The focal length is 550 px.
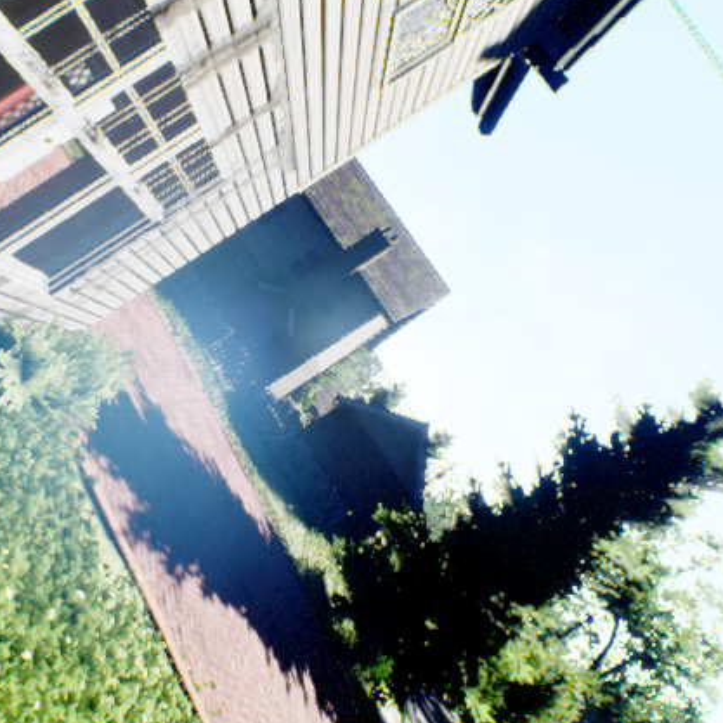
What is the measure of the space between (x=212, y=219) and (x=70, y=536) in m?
3.25

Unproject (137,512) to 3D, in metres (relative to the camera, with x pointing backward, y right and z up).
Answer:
(-7.30, -3.10, -2.06)

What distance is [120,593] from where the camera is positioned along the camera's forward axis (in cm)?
556

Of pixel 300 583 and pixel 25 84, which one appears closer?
pixel 25 84

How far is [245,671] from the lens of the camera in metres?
8.48

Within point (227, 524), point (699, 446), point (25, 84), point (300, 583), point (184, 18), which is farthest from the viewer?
point (699, 446)

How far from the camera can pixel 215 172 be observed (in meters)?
4.98

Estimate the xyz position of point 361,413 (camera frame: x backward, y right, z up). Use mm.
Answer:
(-23815, -168, -2171)

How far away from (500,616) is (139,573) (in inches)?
514

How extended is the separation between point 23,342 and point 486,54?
219 inches

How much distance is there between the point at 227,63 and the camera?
139 inches

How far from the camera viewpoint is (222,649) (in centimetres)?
797

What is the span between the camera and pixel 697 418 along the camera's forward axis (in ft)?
59.2

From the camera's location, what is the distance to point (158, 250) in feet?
17.5

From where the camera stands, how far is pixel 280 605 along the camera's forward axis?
12.7 metres

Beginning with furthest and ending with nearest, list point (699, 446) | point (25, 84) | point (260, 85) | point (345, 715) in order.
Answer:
point (699, 446) > point (345, 715) > point (25, 84) > point (260, 85)

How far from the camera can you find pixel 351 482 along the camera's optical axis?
23532 millimetres

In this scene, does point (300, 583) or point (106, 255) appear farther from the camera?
point (300, 583)

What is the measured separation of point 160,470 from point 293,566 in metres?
8.66

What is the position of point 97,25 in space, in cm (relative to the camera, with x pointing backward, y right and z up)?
(-723, -371, 472)

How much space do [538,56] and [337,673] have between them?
49.8 feet

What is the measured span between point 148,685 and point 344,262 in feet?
65.2

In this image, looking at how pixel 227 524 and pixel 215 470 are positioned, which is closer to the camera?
pixel 227 524
